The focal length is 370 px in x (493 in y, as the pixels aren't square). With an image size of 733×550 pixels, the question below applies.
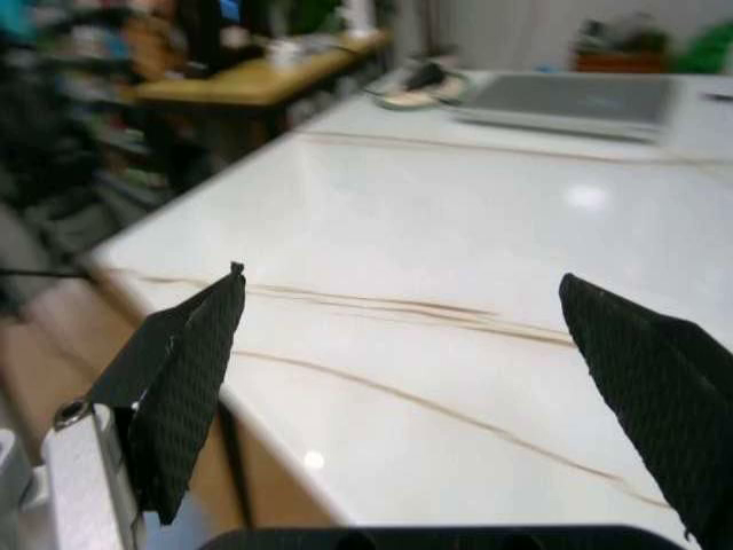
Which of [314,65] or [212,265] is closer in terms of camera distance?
[212,265]

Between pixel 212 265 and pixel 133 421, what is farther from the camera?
pixel 212 265

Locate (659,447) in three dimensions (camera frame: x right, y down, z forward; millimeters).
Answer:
(68, 30, 84)

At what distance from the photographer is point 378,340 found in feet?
1.06

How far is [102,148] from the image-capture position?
8.900ft

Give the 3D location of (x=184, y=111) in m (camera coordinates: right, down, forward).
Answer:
(-0.772, -0.526, 1.586)

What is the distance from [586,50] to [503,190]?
5.804ft

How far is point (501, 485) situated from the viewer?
223 mm

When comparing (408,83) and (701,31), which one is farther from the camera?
(701,31)

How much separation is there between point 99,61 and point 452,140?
2.92 m

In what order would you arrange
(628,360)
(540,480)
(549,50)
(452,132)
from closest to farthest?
(628,360) < (540,480) < (452,132) < (549,50)

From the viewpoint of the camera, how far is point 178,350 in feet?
0.27

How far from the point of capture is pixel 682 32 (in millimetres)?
1730

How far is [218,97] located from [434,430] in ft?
4.42

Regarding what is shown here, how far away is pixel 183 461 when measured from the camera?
8.3cm

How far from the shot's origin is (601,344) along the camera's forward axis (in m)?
0.10

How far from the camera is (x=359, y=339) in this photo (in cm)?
32.6

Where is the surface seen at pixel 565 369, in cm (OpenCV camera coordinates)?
(14.7, 5.2, 26.9)

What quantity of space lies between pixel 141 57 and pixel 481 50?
6.332 ft

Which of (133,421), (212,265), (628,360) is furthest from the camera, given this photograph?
(212,265)

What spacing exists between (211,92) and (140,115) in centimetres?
77.7

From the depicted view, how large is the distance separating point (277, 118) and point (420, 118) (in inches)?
29.34

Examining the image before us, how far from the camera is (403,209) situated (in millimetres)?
468
